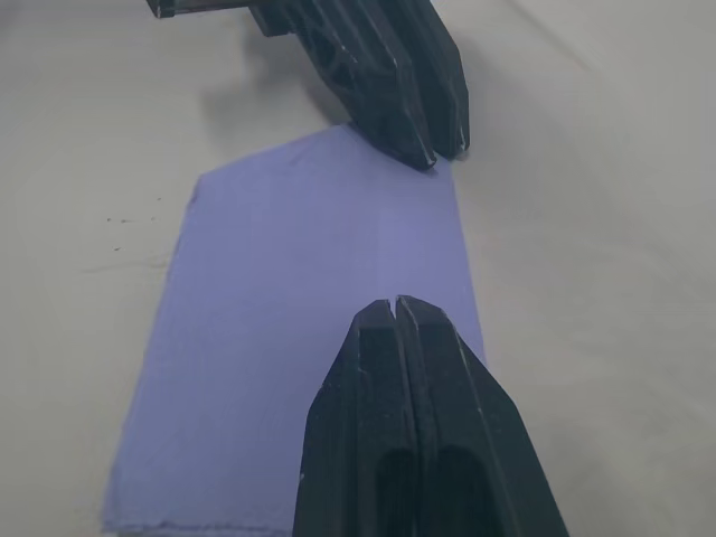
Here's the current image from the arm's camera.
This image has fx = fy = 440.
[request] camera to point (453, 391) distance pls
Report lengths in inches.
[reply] around 2.5 inches
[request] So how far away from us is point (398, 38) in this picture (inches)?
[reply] around 5.0 inches
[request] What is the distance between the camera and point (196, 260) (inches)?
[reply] around 4.7 inches
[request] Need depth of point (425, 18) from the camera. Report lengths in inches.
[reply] around 4.9 inches
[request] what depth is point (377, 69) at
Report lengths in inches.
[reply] around 4.8 inches
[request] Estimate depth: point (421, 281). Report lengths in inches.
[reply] around 4.5 inches
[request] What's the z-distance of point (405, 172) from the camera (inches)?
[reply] around 5.4 inches
